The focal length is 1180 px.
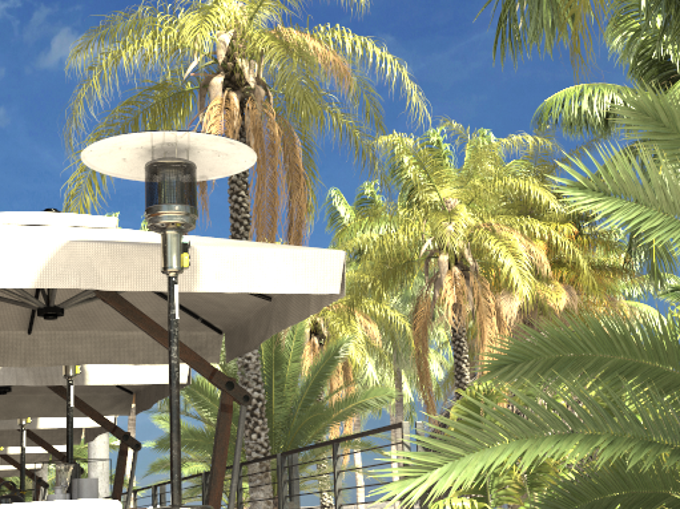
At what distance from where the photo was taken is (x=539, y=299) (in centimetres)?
2304

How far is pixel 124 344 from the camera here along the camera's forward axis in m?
7.58

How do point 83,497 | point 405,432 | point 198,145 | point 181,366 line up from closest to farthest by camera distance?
point 405,432 < point 198,145 < point 83,497 < point 181,366

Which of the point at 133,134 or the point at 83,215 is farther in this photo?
the point at 83,215

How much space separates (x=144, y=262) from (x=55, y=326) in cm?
232

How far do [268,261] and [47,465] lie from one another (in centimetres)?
2874

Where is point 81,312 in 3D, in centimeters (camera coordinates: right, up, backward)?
(-154, -35, -730)

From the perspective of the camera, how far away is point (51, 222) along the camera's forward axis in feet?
20.0

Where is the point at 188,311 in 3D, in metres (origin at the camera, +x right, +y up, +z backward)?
(-0.93, -0.35, -7.43)

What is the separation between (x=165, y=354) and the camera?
25.1ft

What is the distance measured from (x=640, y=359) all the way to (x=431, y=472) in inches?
63.7

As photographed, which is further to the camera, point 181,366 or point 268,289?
point 181,366

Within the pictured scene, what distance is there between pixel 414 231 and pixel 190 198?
58.7 ft

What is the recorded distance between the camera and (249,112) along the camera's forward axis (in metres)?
20.7

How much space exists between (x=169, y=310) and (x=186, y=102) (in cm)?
1746

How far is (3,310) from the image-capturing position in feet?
23.4

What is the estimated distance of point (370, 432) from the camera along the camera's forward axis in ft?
16.2

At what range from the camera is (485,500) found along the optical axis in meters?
14.0

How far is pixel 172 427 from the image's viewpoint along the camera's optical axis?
15.4 feet

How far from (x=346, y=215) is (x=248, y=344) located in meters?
40.2

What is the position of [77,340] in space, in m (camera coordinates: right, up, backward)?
(-1.60, -0.53, -7.49)

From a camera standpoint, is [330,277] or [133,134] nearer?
[133,134]

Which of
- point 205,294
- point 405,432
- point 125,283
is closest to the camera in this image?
point 405,432
